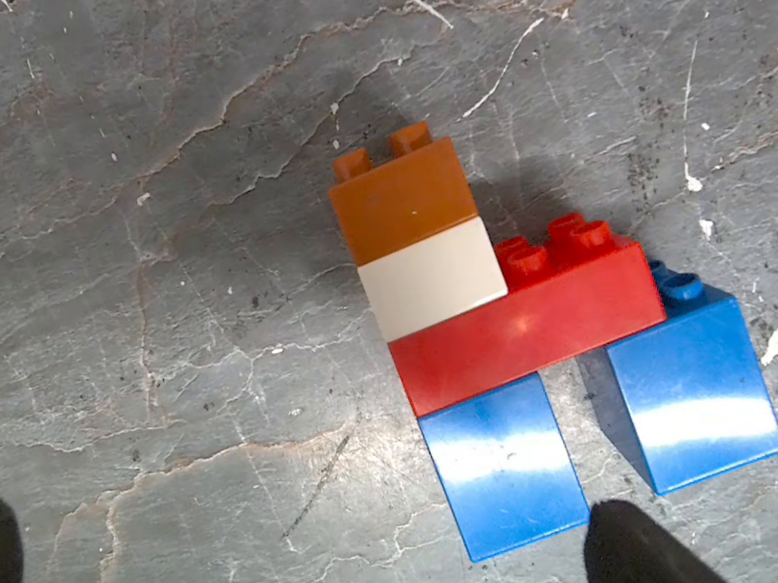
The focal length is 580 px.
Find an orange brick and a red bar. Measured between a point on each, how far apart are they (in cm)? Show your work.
Orange brick: pixel (401, 201), depth ≈ 13.6 cm
Red bar: pixel (580, 301), depth ≈ 13.6 cm
Gap in the image plane ≈ 4.7 cm
Depth gap = 13.6 - 13.6 = 0.0 cm
Distance = √(gap in the image plane² + depth gap²) = √(4.7² + 0.0²) = 4.7 cm
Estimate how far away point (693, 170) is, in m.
0.161
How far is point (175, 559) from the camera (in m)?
0.185
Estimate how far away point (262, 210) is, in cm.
17.1
